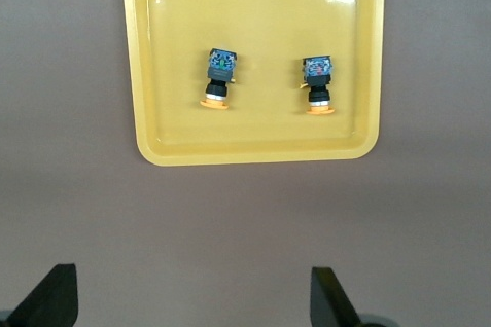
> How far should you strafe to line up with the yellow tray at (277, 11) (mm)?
Roughly 87 millimeters right.
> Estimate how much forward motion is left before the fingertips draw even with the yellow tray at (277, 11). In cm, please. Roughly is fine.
About 40 centimeters.
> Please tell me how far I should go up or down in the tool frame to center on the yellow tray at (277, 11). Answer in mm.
It's 177 millimeters up.
